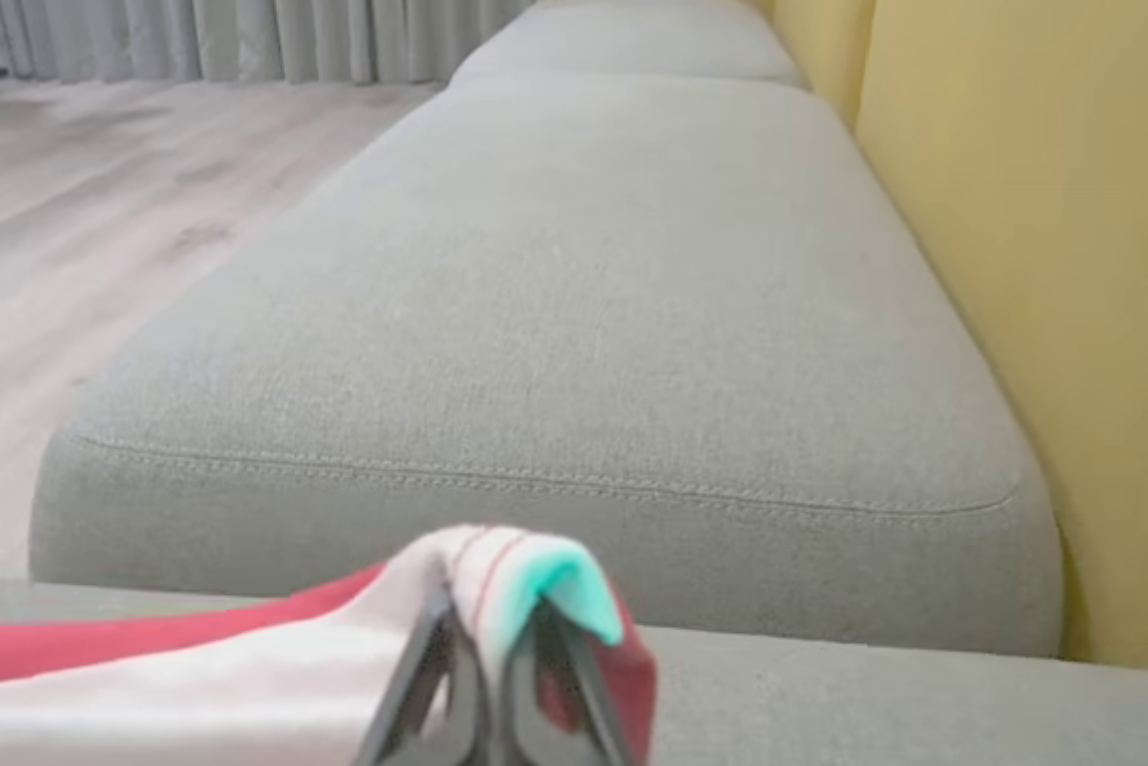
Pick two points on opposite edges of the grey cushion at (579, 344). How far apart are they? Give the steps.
Actual size ≈ 50.0 cm
Endpoints: (165, 314), (988, 375)
Size in the image = √((988 - 165)² + (375 - 314)²) = 825 px
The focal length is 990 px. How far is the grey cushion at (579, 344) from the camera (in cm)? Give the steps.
Distance from the camera = focal length × actual size / size in the image = 990 × 50.0 / 825 = 60.0 cm
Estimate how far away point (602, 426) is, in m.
0.510
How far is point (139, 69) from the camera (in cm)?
350.2
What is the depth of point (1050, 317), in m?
0.577
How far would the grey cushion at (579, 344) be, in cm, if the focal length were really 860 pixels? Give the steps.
Distance from the camera = focal length × actual size / size in the image = 860 × 50.0 / 825 = 52.1 cm
